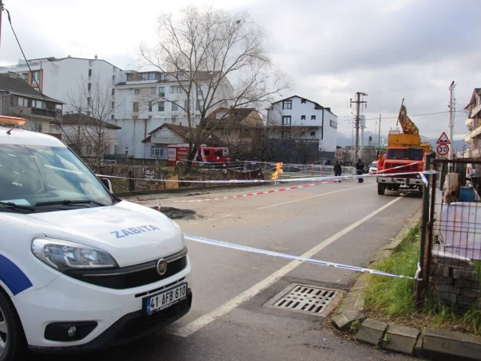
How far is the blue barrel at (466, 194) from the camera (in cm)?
585.5
